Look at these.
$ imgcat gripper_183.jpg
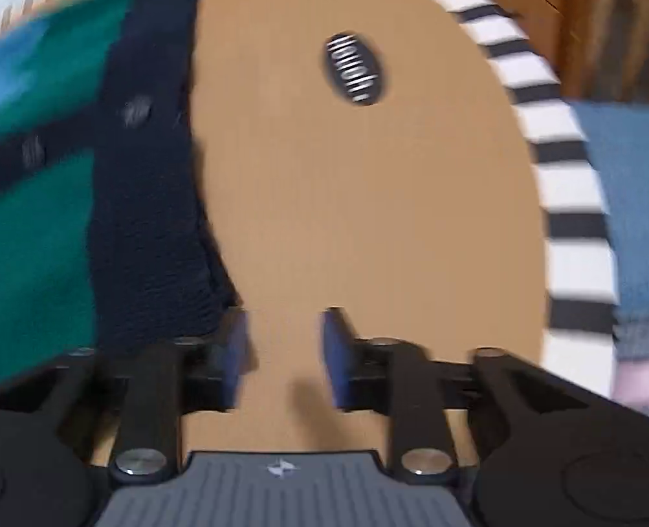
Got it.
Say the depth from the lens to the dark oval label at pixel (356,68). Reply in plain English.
I'd estimate 26.9 cm.

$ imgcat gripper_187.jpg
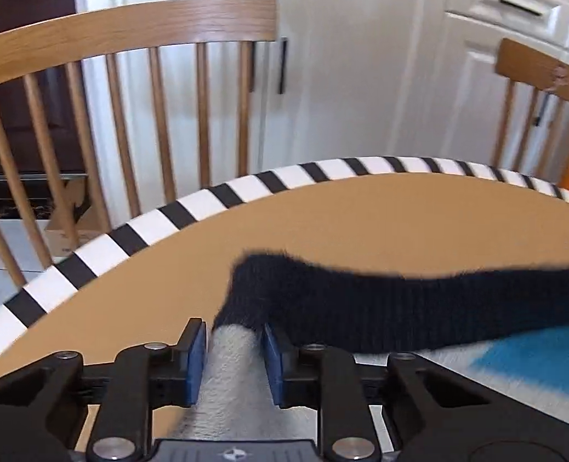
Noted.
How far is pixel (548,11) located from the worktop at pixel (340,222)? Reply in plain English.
Best guess: 106.5 cm.

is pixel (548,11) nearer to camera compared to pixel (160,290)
no

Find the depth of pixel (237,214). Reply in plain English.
Roughly 31.9 cm from the viewpoint.

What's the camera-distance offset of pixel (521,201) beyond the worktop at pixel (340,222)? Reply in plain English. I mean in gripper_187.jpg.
About 6.6 cm.

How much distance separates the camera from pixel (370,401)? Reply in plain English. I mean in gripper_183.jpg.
9.6 cm.

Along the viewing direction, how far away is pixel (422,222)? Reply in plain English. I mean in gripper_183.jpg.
I'd estimate 20.9 cm.

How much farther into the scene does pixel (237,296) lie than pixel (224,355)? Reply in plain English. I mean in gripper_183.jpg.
Roughly 11.3 cm farther from the camera.

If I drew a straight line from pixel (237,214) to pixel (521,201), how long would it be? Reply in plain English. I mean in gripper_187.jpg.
~30.7 cm

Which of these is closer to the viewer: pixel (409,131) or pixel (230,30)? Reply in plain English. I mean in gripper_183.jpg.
Pixel (409,131) is nearer.

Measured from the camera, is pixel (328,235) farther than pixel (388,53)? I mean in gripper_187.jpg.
no

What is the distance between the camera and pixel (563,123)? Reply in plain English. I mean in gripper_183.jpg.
Roughly 21.5 cm.

